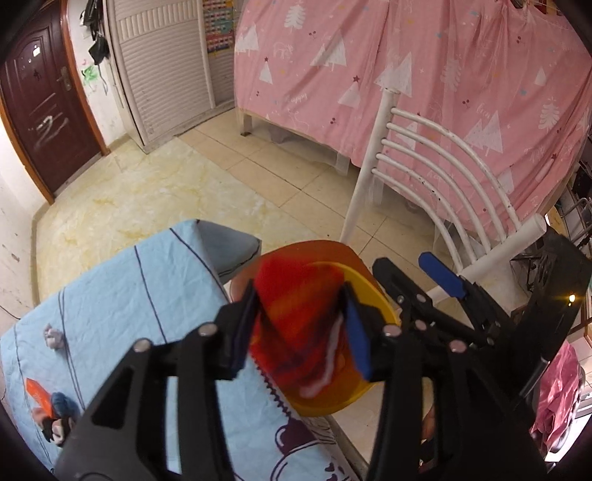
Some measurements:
How far into the scene is the spot at [421, 140], counting from the camera? Answer: Looks like 33.7 cm.
What is the direct line distance between the spot at [105, 272] and the spot at [342, 237]? Answer: Around 57.6 cm.
Which is closest to the camera between the spot at [105, 272] and the spot at [167, 182]? Answer: The spot at [105, 272], I think.
please estimate depth for the spot at [349, 135] Answer: That's 108.9 cm.
